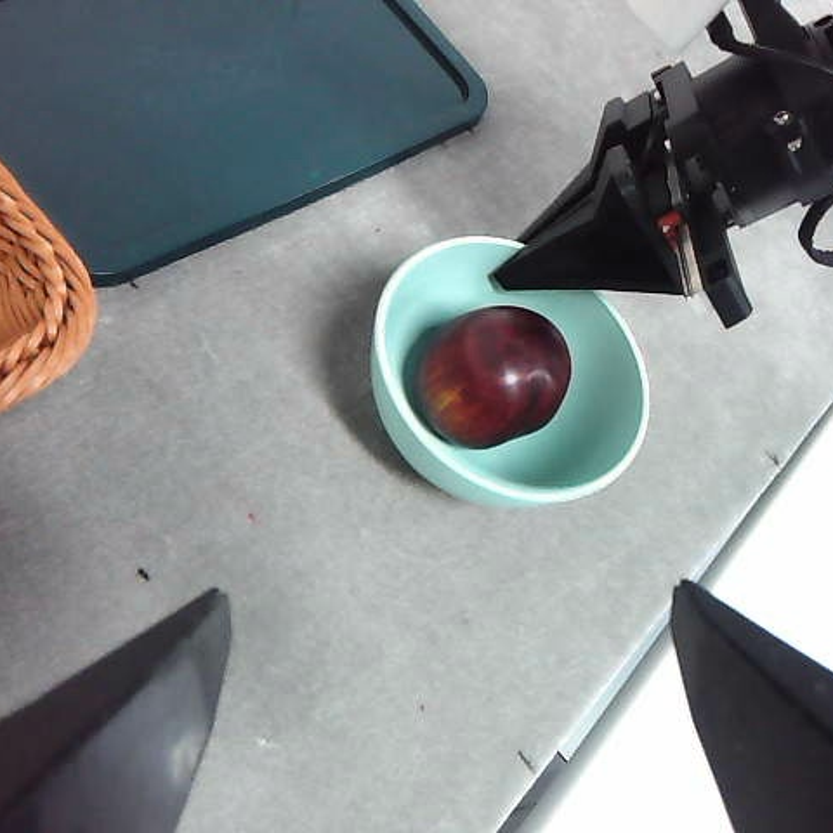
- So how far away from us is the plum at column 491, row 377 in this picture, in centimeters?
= 31.2
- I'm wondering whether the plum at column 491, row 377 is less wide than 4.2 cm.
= no
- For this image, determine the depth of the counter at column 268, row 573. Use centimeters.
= 29.7
